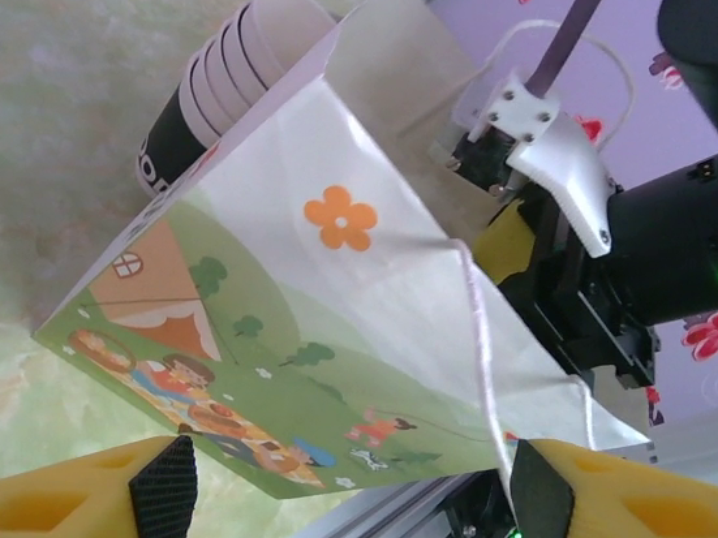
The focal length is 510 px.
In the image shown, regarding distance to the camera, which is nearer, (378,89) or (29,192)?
(378,89)

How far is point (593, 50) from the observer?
0.779 metres

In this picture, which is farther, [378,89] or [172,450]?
[378,89]

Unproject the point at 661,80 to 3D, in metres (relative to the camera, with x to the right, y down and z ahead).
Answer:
(0.428, -0.268, 0.729)

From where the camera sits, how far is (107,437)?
317 mm

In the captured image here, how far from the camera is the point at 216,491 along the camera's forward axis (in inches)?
14.01

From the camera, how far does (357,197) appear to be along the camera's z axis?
0.158 m

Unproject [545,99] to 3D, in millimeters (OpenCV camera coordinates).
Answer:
(62, -56, 170)

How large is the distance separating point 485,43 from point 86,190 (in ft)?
2.433

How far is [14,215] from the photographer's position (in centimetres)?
32.4

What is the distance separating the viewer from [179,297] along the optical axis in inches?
8.43

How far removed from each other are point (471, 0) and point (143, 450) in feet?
3.198

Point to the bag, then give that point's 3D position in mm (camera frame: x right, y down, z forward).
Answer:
[322, 309], at (-14, 15, 195)

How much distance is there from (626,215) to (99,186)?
0.345m

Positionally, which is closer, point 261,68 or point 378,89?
point 378,89

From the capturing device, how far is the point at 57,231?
13.38 inches

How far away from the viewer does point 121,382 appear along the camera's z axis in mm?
314

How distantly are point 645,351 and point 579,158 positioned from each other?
8.3 cm
